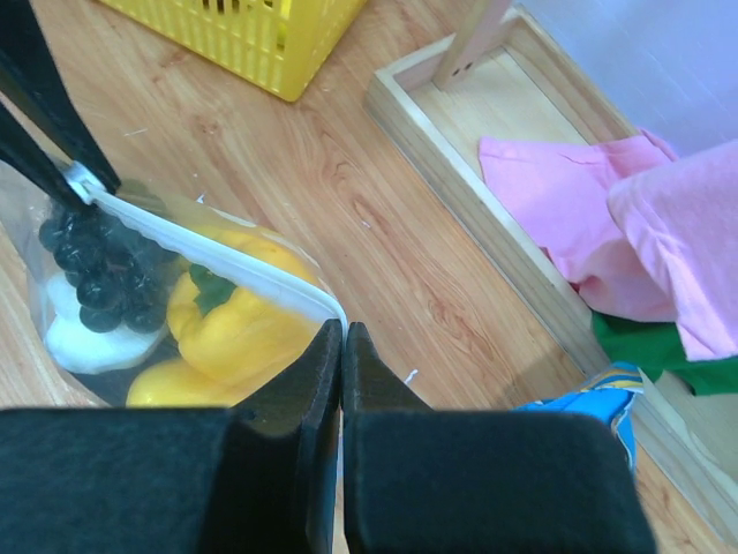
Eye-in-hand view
Please verify whether the lens is less than 600 millimeters from the point at (460, 347). Yes.
Please verify whether the lens is less than 800 millimeters from the point at (209, 50). Yes.
Please verify whether the lens is less than 600 millimeters from the point at (619, 315). Yes.
